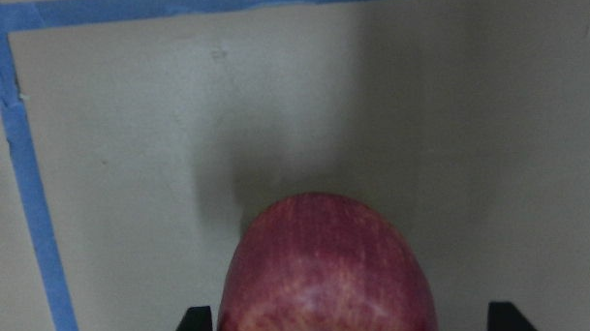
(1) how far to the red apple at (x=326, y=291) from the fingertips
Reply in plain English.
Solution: From the end effector fingertips to the red apple at (x=326, y=291) it is 0.034 m.
